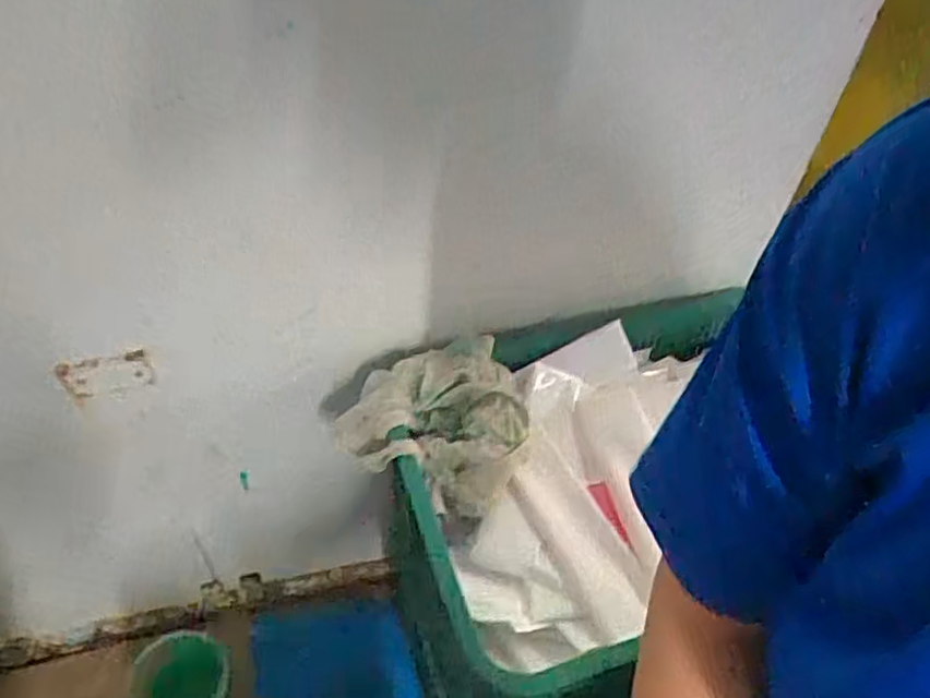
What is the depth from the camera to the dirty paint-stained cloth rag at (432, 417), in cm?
80.3
